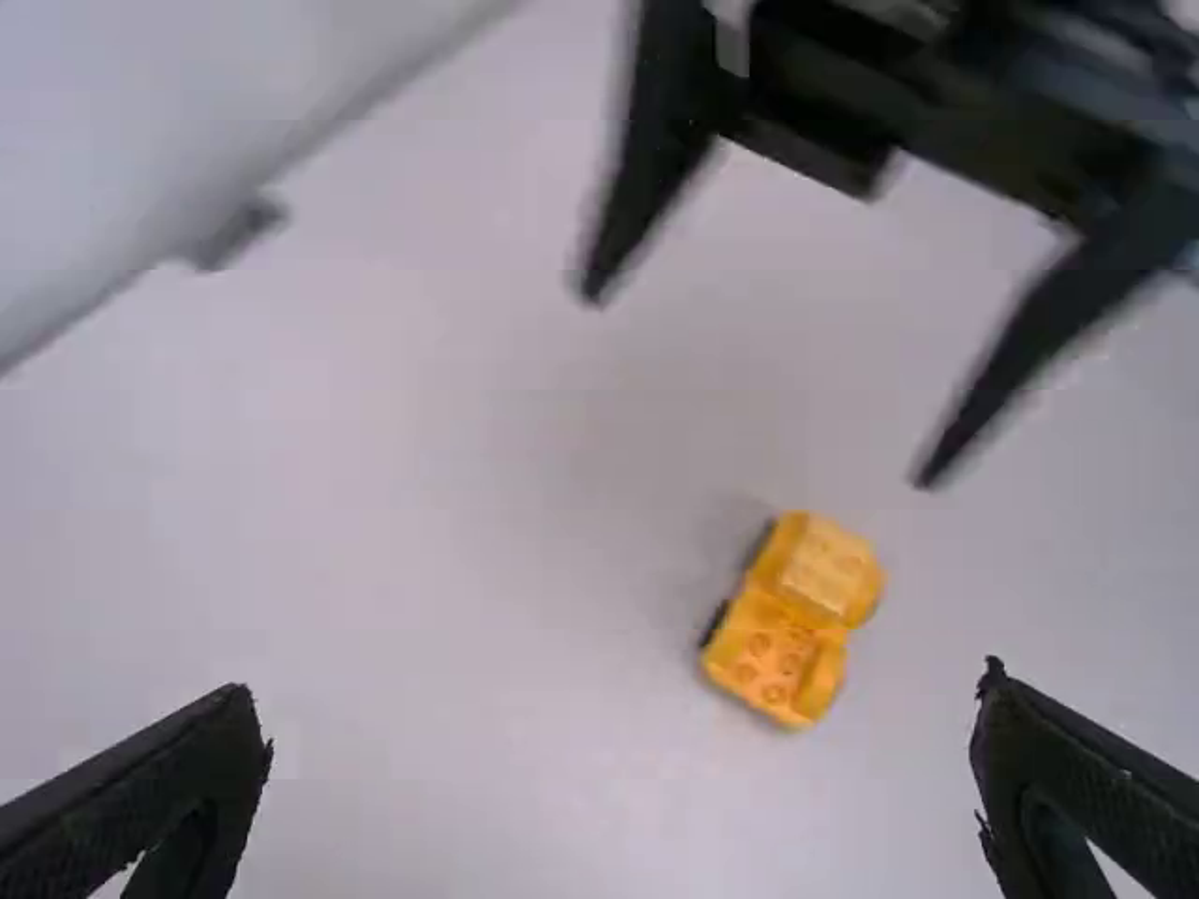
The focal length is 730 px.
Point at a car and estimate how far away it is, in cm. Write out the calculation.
Pixel: (793, 618)
Endpoints: (745, 707), (848, 532)
Size in pixels = √((848 - 745)² + (707 - 532)²) = 203 px
True size ≈ 9.2 cm
Depth = focal length · true size / size in pixels = 730 · 9.2 / 203 = 33.1 cm
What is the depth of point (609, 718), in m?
0.324
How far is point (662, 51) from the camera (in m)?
0.168
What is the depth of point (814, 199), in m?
0.503
